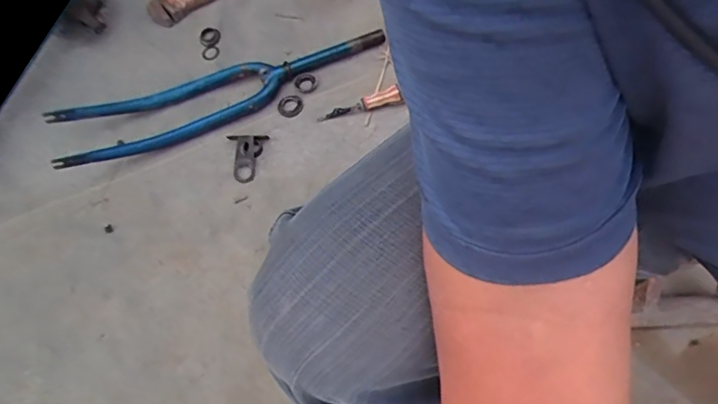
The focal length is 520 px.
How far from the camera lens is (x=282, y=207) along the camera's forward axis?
851 mm

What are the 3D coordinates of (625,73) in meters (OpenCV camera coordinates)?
(0.088, -0.042, 0.171)

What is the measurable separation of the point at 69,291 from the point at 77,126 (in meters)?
0.297

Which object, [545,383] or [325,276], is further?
[325,276]

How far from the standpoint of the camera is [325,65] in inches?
35.35

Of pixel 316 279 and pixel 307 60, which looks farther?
pixel 307 60

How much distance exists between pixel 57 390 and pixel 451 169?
73.5 cm

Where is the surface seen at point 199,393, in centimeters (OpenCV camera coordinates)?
(-21.7, 26.1, 70.3)

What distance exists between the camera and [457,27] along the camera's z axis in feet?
0.527

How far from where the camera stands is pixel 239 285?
769 millimetres

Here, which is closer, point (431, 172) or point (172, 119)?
point (431, 172)

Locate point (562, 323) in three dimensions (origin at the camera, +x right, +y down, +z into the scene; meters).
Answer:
(0.090, 0.054, 0.229)

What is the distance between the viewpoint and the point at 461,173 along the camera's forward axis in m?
0.194

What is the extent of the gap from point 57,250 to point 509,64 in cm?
84.1

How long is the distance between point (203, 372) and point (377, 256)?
0.545m

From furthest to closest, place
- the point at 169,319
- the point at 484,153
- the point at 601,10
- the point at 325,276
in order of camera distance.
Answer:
1. the point at 169,319
2. the point at 325,276
3. the point at 484,153
4. the point at 601,10

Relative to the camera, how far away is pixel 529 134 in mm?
176

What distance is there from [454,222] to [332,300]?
3.09 inches

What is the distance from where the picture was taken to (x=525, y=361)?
23.1 cm

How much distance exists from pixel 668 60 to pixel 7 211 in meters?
0.924

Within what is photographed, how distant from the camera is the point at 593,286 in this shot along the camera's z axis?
228mm

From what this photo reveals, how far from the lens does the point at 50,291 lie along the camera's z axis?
74.0cm

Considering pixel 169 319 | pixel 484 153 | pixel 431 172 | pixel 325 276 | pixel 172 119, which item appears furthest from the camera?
pixel 172 119
